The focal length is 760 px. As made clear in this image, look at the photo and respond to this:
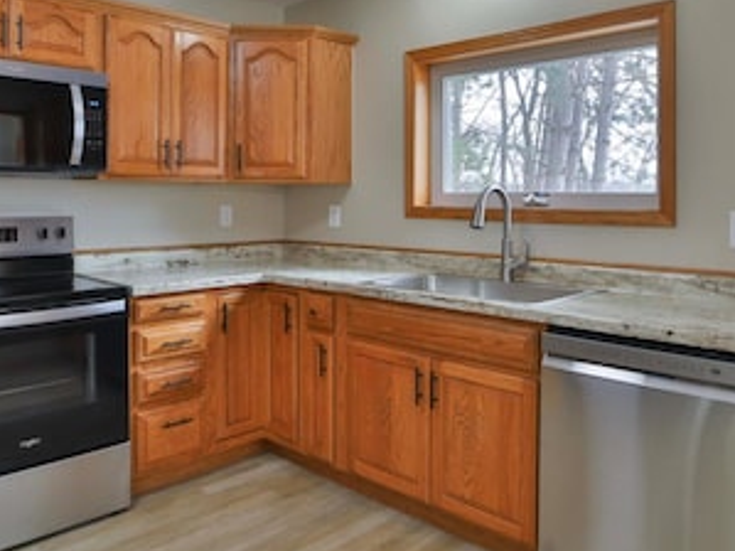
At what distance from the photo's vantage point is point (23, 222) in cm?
313

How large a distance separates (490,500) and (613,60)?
1738 millimetres

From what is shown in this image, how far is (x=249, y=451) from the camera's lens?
3.53 meters

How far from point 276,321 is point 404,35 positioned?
1466 millimetres

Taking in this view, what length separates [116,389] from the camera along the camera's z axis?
9.42ft

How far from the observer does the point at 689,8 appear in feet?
8.70

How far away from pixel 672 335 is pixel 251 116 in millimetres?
2279

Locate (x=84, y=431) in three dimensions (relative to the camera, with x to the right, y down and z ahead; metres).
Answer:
(-1.05, 0.58, 2.78)

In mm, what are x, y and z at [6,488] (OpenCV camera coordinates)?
(-1240, 730, 2544)

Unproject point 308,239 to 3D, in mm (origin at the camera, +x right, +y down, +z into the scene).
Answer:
(-324, -192, 4115)

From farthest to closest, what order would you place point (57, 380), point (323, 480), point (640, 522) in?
point (323, 480) > point (57, 380) > point (640, 522)

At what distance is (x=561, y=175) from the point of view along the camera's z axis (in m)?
3.15

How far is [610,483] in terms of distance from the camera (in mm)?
2204

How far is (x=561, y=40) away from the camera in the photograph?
3.06 meters

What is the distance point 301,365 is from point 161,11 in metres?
1.65

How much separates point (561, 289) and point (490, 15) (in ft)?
3.95

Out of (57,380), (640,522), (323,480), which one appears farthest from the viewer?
(323,480)

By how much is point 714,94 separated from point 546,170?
754 mm

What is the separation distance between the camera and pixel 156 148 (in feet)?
10.8

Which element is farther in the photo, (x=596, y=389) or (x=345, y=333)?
(x=345, y=333)

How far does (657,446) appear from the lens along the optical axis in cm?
209

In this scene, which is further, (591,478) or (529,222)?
(529,222)

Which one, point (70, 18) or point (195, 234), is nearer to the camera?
point (70, 18)
